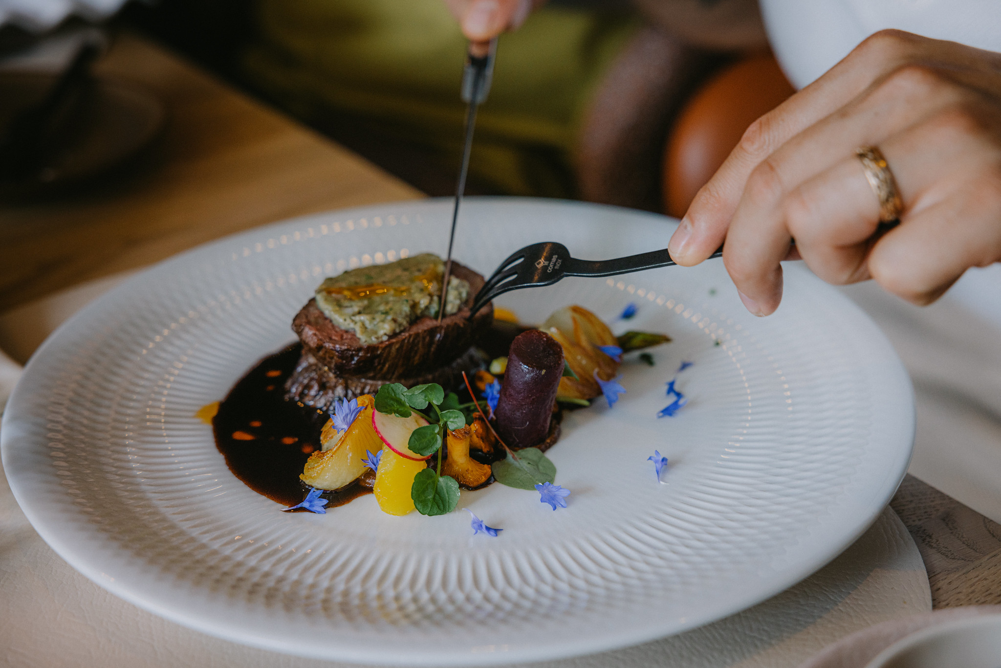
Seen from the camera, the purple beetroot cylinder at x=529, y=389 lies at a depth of 29.9 centimetres.
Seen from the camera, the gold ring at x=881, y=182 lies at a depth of 23.6 centimetres.
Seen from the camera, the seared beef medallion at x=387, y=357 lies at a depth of 33.1 centimetres.
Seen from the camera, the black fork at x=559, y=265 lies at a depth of 31.6 centimetres.
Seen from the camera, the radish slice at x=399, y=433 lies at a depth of 29.2 centimetres.
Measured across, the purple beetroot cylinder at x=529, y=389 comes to 1.7 centimetres.
